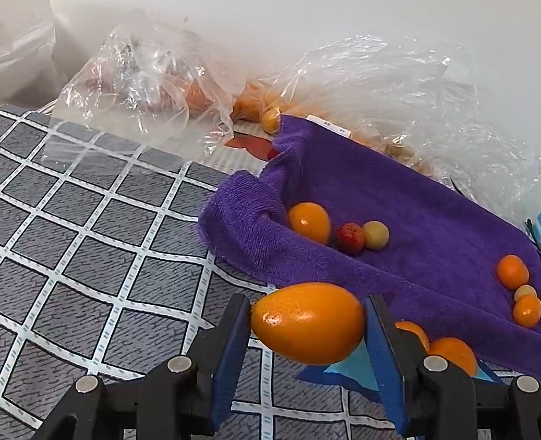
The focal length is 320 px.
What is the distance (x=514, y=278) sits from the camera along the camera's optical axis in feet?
0.854

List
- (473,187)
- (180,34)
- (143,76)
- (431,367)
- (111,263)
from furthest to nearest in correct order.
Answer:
(473,187), (180,34), (143,76), (111,263), (431,367)

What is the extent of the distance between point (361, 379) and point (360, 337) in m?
0.071

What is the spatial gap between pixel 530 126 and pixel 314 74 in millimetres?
404

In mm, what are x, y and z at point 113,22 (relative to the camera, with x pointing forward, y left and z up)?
(398, 260, 310)

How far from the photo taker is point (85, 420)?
55 mm

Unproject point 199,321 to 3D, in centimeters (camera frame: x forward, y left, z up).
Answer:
(15.6, 3.7, -5.1)

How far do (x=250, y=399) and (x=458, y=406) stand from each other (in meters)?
0.104

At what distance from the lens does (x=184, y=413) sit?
0.210 feet

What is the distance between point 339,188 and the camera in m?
0.313

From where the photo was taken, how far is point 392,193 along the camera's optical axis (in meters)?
0.338

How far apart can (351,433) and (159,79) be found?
0.323 m

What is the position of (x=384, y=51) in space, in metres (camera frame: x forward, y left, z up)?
(0.337, -0.134, 0.208)

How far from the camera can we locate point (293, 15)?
1.254 ft

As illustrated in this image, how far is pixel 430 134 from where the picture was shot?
15.64 inches

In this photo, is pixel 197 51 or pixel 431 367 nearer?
pixel 431 367

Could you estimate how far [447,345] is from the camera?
6.40 inches

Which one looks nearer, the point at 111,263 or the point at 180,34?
the point at 111,263

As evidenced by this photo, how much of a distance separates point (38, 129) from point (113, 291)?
0.578 feet

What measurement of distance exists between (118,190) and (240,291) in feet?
0.377

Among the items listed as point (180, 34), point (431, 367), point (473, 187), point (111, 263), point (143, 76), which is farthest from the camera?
point (473, 187)

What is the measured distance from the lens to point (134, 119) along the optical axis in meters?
0.259

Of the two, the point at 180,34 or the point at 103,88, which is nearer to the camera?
the point at 103,88
